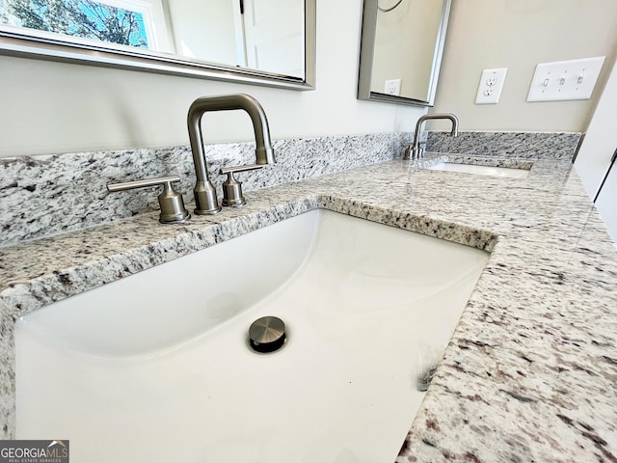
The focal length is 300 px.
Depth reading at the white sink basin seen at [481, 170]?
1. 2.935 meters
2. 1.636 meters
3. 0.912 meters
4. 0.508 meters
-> 3
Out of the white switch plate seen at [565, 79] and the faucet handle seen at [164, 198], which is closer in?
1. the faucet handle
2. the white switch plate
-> 1
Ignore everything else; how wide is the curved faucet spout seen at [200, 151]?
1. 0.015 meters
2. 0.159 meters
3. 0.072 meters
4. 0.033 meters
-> 2
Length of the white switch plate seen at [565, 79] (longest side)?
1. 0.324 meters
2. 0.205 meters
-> 2
